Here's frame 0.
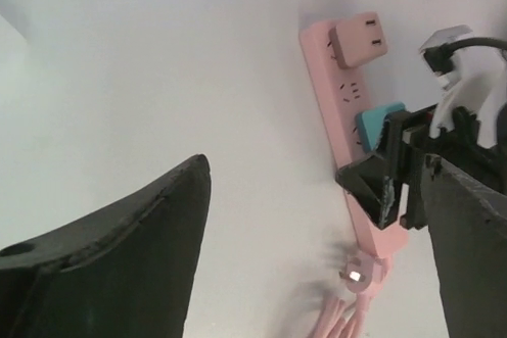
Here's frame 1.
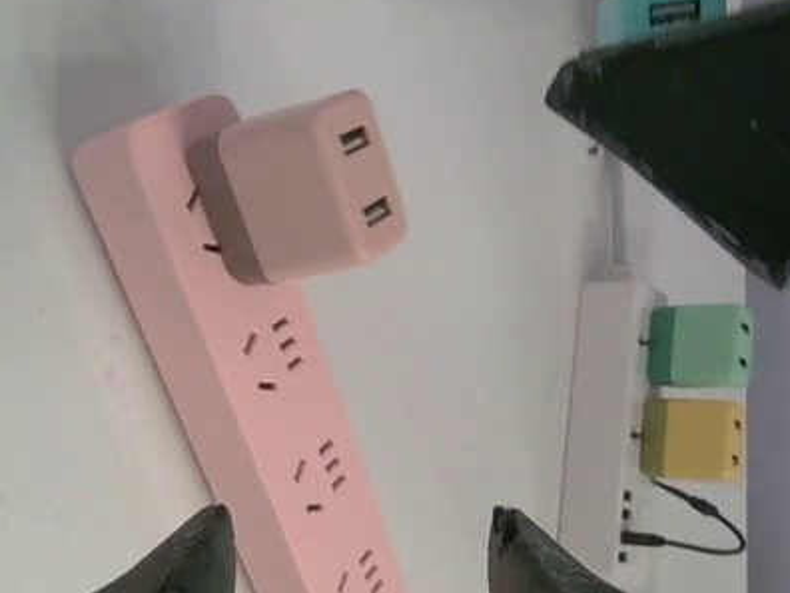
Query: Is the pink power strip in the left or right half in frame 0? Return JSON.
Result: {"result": "right"}
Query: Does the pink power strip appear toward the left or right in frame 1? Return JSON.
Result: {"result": "left"}
